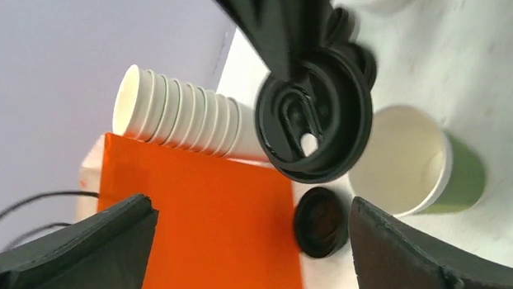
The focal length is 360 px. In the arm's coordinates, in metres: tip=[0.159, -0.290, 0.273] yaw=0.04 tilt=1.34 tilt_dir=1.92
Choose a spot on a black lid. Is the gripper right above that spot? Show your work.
Black lid: pixel (319, 215)
Going straight down, the gripper lands at: (498, 240)
Offset right in the picture ≈ -0.200 m
Offset up in the picture ≈ 0.045 m
Picture right, in the arm's axes = (cos(yaw), sin(yaw)) = (cos(0.04), sin(0.04)) = (0.999, 0.040)
Picture up, in the arm's axes = (-sin(yaw), cos(yaw)) = (-0.040, 0.999)
Move = offset right · picture right + offset up · picture up = -0.200 · (0.999, 0.040) + 0.045 · (-0.040, 0.999) = (-0.202, 0.037) m
New position = tip + move = (0.159, -0.290) + (-0.202, 0.037) = (-0.043, -0.253) m
Length of the move = √((-0.202)² + 0.037²) = 0.205 m
Lined up (within 0.02 m)? 0.205 ≥ 0.02, so no
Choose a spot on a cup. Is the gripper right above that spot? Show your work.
Cup: pixel (416, 174)
Going straight down, the gripper lands at: (498, 240)
Offset right in the picture ≈ -0.045 m
Offset up in the picture ≈ 0.060 m
Picture right, in the arm's axes = (cos(yaw), sin(yaw)) = (cos(0.04), sin(0.04)) = (0.999, 0.040)
Picture up, in the arm's axes = (-sin(yaw), cos(yaw)) = (-0.040, 0.999)
Move = offset right · picture right + offset up · picture up = -0.045 · (0.999, 0.040) + 0.060 · (-0.040, 0.999) = (-0.047, 0.058) m
New position = tip + move = (0.159, -0.290) + (-0.047, 0.058) = (0.112, -0.232) m
Length of the move = √((-0.047)² + 0.058²) = 0.075 m
Lined up (within 0.02 m)? 0.075 ≥ 0.02, so no
